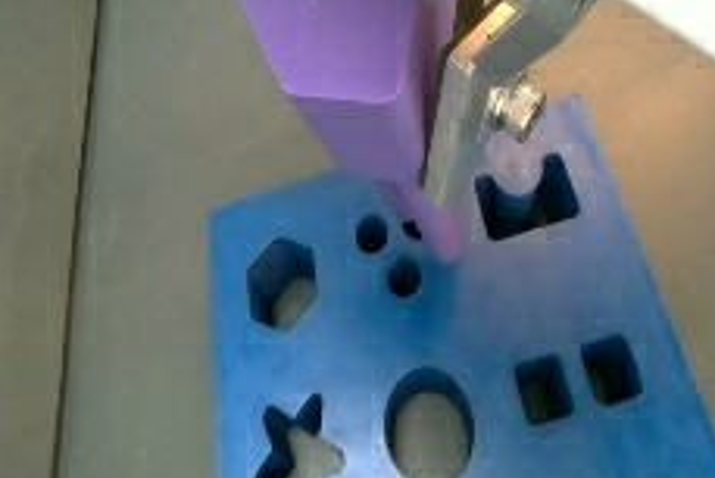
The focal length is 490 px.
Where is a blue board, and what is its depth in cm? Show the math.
Location: (554, 338)
Edges: (217, 359), (679, 344)
Span in the image = √((679 - 217)² + (359 - 344)²) = 462 px
True span ≈ 23.1 cm
Depth = focal length · true span / span in the image = 490 · 23.1 / 462 = 24.5 cm
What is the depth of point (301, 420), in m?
0.257
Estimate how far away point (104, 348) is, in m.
0.336
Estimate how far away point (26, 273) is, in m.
0.335
